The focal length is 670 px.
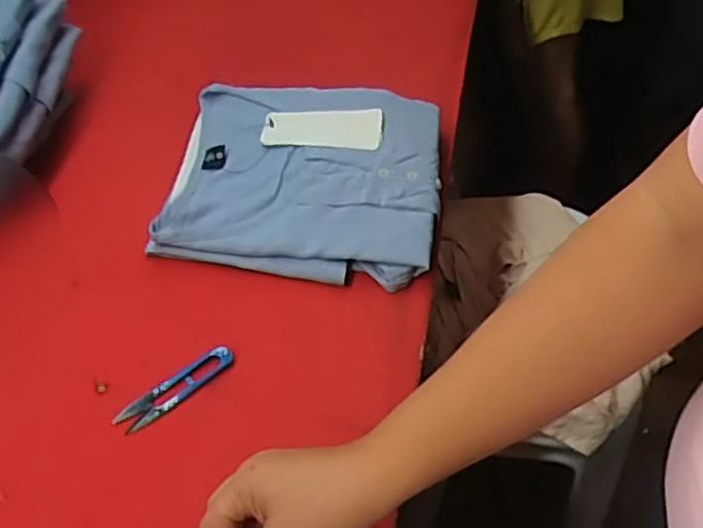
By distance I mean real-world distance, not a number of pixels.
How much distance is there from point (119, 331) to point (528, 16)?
35.58 inches

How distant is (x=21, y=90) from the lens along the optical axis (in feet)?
2.020

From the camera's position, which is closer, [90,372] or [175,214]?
[90,372]

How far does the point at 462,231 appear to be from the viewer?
0.880 m

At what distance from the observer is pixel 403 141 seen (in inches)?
26.14

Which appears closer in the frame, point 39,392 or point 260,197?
point 39,392

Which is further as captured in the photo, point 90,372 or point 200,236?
point 200,236

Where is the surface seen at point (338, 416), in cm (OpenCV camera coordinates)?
(-1.0, 12.2, 53.5)

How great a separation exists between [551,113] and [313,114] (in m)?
0.773

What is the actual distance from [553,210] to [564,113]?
1.602 feet

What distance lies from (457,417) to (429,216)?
26.8 cm

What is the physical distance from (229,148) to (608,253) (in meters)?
0.422

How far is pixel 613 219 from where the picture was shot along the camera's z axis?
0.377 m

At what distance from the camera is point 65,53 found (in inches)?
27.79

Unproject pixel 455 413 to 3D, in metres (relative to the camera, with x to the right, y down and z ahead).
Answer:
(0.062, 0.089, 0.397)

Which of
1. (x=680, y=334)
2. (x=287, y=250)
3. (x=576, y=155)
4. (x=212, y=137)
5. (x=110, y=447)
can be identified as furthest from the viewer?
(x=576, y=155)

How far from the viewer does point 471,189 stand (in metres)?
1.441

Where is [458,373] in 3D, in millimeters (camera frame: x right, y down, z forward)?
(63, 65, 397)

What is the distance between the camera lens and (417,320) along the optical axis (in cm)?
59.2

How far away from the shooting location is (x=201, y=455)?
51.9cm

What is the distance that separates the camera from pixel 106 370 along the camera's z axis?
569 millimetres

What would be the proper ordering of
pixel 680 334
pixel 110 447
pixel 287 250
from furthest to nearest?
pixel 287 250 > pixel 110 447 > pixel 680 334

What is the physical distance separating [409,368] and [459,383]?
16.8 centimetres
